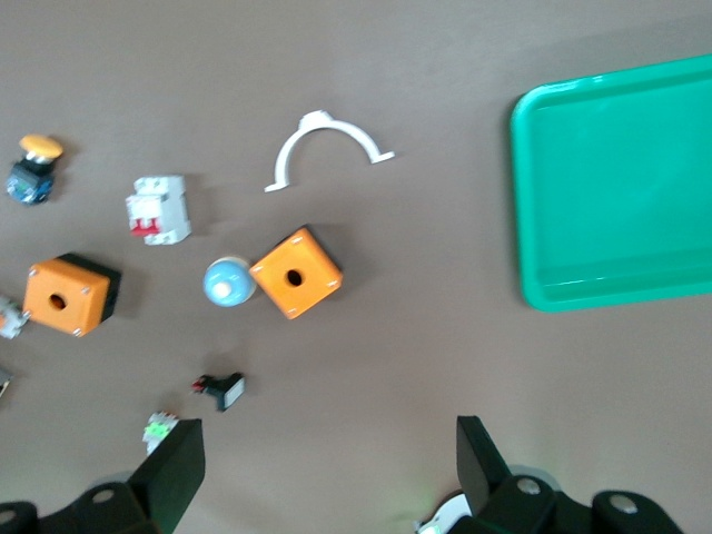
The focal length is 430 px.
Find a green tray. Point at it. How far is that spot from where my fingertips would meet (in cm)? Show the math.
Where the fingertips would meet: at (330, 425), depth ≈ 16.4 cm
Green tray: at (612, 149), depth ≈ 48.9 cm
Ahead = object depth - fingertip depth = 48.9 - 16.4 = 32.5 cm
Right of the fingertips ≈ 30.1 cm
Down from the fingertips ≈ -19.6 cm
Total distance = sqrt(ahead^2 + right^2 + down^2) = sqrt(32.5^2 + 30.1^2 + (-19.6)^2) = 48.4 cm
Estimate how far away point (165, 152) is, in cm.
52.0
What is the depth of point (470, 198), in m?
0.515
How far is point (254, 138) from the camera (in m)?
0.509
